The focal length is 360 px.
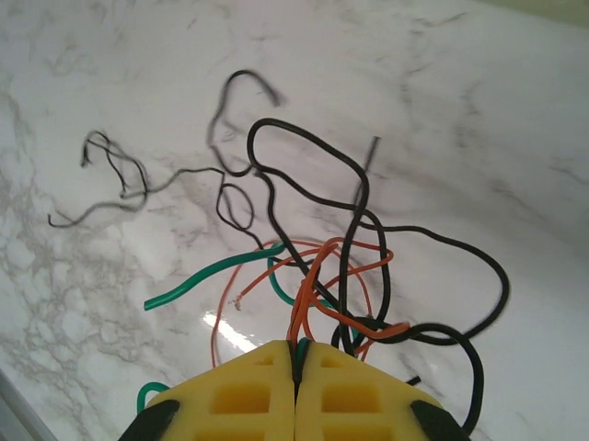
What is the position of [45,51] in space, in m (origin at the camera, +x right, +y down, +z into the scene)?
(-0.232, -0.160, 0.335)

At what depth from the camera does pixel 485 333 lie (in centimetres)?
18.3

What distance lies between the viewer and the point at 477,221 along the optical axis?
0.19 metres

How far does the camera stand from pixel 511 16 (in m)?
0.19

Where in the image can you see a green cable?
(200, 276)

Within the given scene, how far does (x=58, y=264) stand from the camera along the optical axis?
302 mm

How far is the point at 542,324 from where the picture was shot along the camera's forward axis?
174 mm

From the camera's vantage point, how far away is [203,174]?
25.6cm

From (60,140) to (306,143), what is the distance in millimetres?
231

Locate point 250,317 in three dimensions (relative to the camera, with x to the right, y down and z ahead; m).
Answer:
(-0.028, 0.060, 0.232)

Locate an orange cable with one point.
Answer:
(369, 265)

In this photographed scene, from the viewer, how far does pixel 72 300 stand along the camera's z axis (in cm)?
29.2

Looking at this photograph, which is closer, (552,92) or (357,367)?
(357,367)

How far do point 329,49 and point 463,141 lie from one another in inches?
3.99

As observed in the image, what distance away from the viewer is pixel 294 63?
0.24 metres

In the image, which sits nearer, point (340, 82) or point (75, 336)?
point (340, 82)

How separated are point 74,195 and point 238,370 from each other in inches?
11.49

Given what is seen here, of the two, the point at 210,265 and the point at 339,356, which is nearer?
the point at 339,356

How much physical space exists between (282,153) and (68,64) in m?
0.23
